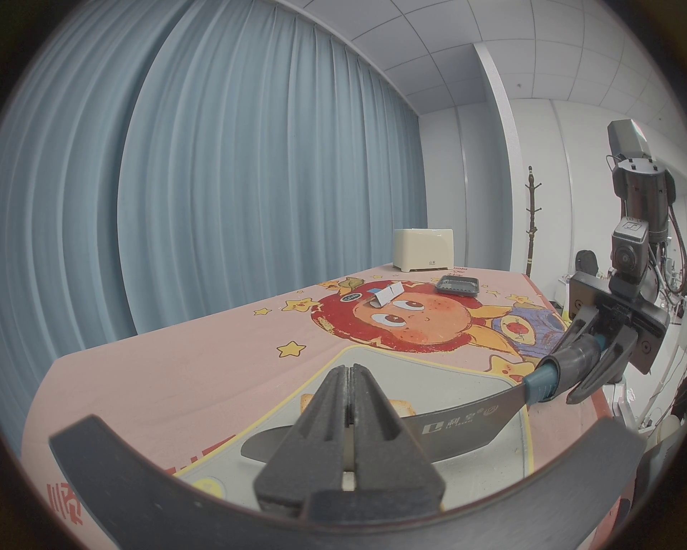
<question>Tell me if the spot at (430,338) is beyond 100 millimeters from the camera. True or false?</question>
<answer>True</answer>
<question>Tell me if the spot at (433,334) is beyond 140 millimeters from the camera. True or false?</question>
<answer>True</answer>
<question>Tell me if the spot at (357,252) is beyond 580 millimeters from the camera. True or false?</question>
<answer>True</answer>
<question>Tell me if the spot at (205,305) is beyond 1700 millimeters from the camera. True or false?</question>
<answer>False</answer>
<question>Tell me if the spot at (263,119) is beyond 2000 millimeters from the camera. True or false?</question>
<answer>False</answer>
